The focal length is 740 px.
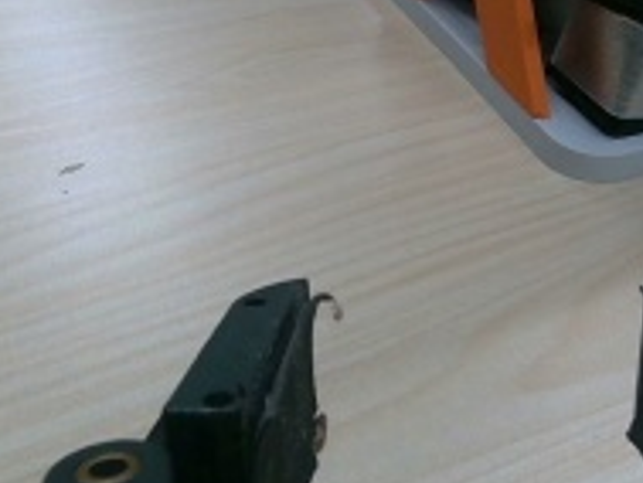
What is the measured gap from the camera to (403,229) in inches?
9.89

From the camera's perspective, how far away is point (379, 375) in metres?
0.21

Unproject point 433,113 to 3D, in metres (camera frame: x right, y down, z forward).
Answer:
(0.047, -0.052, 0.301)

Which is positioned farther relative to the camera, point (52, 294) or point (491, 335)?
point (52, 294)

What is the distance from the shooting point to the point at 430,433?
0.631ft

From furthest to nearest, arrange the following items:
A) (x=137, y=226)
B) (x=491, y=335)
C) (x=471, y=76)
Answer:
1. (x=471, y=76)
2. (x=137, y=226)
3. (x=491, y=335)

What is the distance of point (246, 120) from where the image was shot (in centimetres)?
30.0

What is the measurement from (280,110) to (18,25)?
14.1 cm

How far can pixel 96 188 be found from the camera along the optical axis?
27.3 cm

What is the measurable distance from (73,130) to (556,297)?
0.632ft

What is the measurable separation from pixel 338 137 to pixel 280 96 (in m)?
0.04

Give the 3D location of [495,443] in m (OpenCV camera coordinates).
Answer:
(0.046, 0.054, 0.189)

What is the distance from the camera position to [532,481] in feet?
0.59

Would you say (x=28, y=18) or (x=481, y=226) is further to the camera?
(x=28, y=18)

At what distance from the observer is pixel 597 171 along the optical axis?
262 millimetres

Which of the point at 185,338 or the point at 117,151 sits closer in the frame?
the point at 185,338

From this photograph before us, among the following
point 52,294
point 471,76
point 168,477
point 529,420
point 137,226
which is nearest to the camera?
point 168,477

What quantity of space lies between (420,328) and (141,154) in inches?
5.12

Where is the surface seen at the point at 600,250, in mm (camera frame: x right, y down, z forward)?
(94, 3, 240)

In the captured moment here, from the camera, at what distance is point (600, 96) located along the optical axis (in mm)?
268

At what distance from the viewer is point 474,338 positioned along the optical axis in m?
0.21

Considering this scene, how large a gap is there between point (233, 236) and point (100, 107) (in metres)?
0.10

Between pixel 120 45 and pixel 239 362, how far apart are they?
29.4 cm
